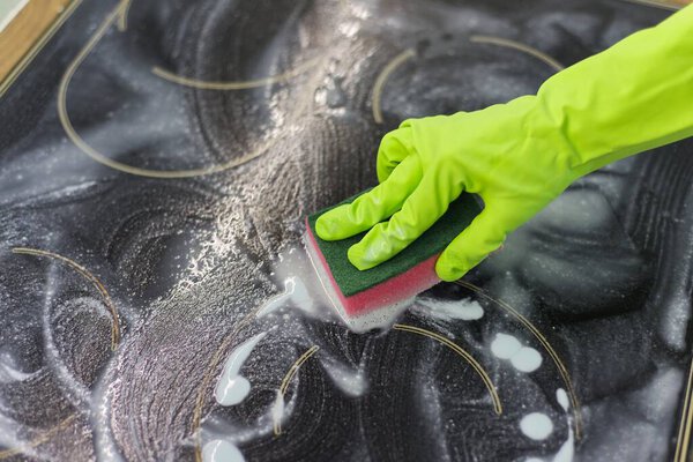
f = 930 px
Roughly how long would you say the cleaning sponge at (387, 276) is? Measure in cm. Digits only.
9.0

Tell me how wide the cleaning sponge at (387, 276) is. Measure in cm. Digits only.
6.3

